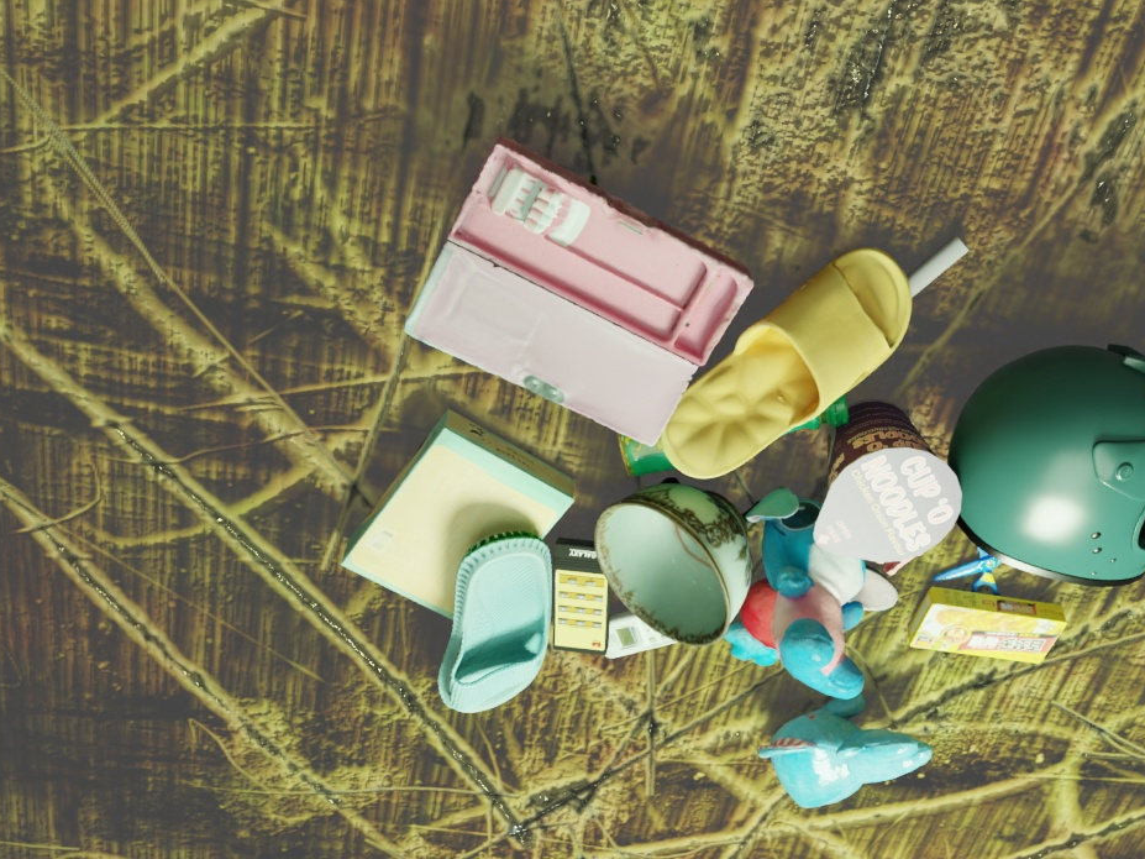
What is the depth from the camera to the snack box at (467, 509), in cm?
109.0
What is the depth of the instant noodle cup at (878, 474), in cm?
104.7
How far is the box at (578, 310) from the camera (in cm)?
91.7
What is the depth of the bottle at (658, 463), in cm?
104.0
